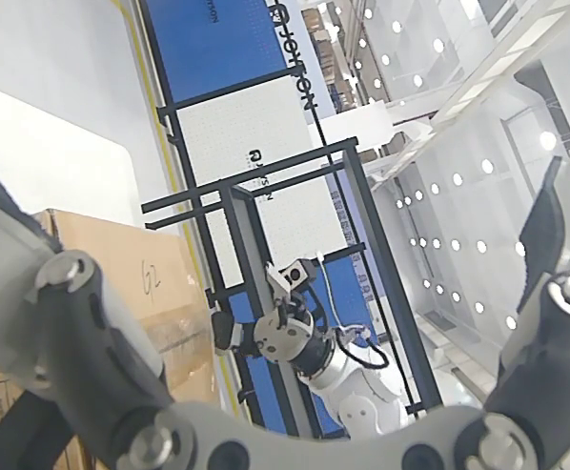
So which is further, point (x=351, y=159) or point (x=0, y=403)?
A: point (x=0, y=403)
B: point (x=351, y=159)
Answer:
B
Let me know the depth of point (x=363, y=395).
A: 376 millimeters
B: 1102 millimeters
C: 644 millimeters
D: 1886 millimeters
Answer:
C
Taking point (x=389, y=281) as the reference, how far behind it is point (x=497, y=32) in depth?
A: 1754 millimeters
B: 7340 millimeters
C: 3588 millimeters
Answer:
C
How far off is point (x=0, y=403) from point (x=432, y=104)?
A: 2686 millimeters
B: 1283 millimeters
C: 5625 millimeters
Answer:
C
Along the viewing direction, how far away is point (x=432, y=104)?
A: 11313 millimeters
B: 5307 millimeters
C: 2490 millimeters
Answer:
B
How far is point (x=389, y=281) to point (x=497, y=32)?
A: 10218 millimeters
B: 4836 millimeters
Answer:
B
Where along the depth axis is point (x=519, y=94), counting from the camera?
A: 642 millimeters
B: 2569 millimeters
C: 1284 millimeters
D: 5139 millimeters
Answer:
D
